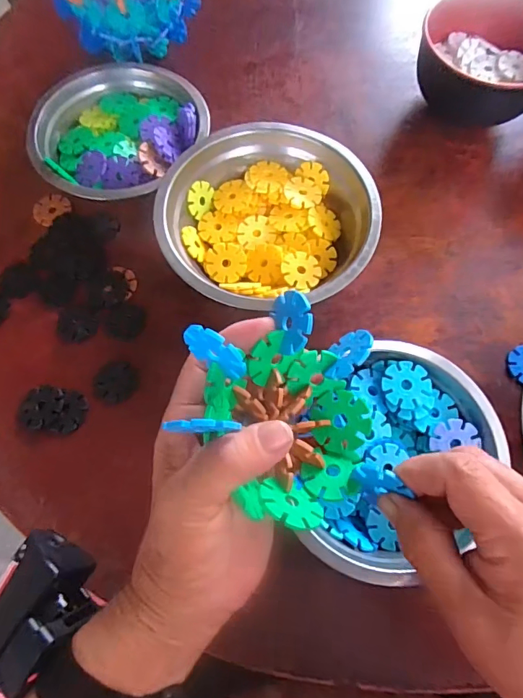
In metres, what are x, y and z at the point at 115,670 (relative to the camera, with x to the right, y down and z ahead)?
(-0.061, 0.134, 0.190)

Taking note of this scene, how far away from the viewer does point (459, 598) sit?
182mm

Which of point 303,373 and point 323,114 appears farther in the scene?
point 323,114

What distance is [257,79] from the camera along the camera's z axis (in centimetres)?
44.3

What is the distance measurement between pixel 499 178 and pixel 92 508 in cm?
42.9

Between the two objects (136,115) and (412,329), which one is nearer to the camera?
(412,329)

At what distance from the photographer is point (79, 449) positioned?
1.069 ft

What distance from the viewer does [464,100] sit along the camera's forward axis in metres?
0.407

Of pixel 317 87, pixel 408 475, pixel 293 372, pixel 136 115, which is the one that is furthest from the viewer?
pixel 317 87

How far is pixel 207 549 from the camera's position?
0.191 metres

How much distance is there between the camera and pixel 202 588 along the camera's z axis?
0.636 ft

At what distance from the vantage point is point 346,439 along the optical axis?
237 mm

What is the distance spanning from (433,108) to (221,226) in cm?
23.2

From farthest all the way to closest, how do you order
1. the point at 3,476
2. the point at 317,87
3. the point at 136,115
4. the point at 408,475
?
the point at 317,87, the point at 136,115, the point at 3,476, the point at 408,475

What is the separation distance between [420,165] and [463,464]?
1.008ft

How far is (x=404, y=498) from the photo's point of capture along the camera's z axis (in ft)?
0.685

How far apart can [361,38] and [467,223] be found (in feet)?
0.767

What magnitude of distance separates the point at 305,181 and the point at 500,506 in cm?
29.2

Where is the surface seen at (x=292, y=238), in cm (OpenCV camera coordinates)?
(2.5, -8.8, 36.4)

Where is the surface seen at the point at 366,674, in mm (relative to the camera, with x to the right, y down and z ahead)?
(65, 200, 280)

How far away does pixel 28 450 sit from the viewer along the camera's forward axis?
32.2 cm

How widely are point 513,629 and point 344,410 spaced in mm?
113

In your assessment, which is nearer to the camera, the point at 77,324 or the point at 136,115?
the point at 77,324
